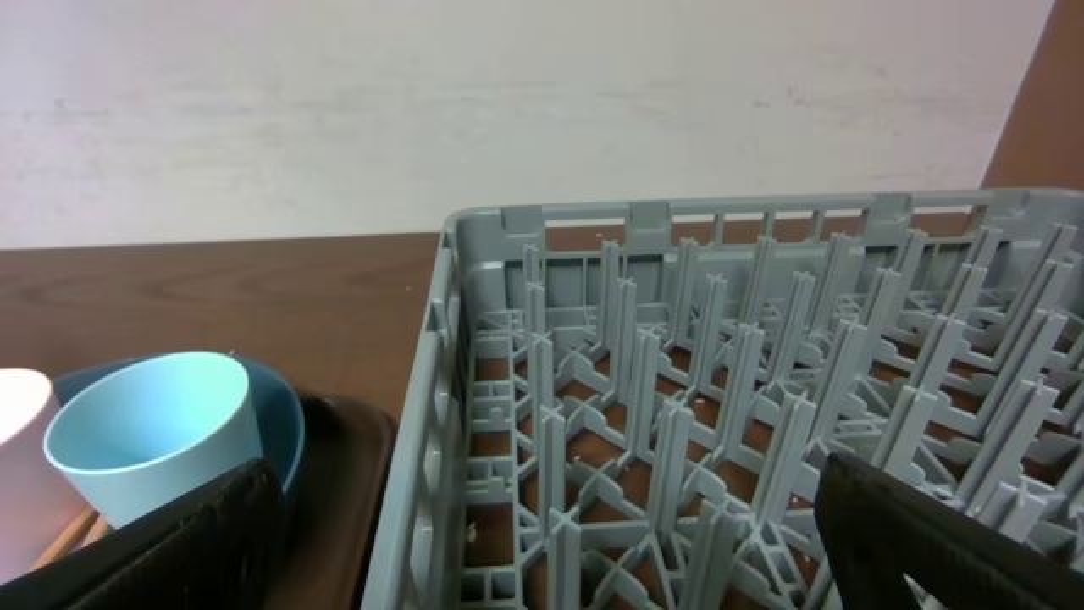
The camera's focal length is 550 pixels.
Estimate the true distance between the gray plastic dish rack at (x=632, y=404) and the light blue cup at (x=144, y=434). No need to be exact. 25 cm
